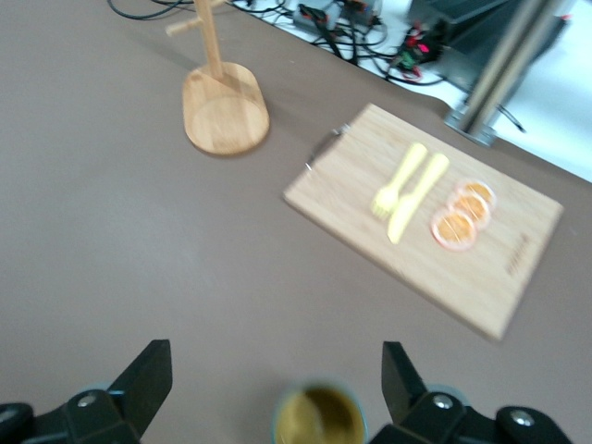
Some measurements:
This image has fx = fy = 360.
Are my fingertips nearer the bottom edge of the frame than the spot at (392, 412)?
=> no
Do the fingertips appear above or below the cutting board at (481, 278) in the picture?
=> below
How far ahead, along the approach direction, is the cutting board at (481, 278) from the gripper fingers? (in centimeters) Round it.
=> 29 cm
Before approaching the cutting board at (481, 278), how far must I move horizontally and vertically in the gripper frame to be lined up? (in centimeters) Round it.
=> right by 24 cm / down by 3 cm
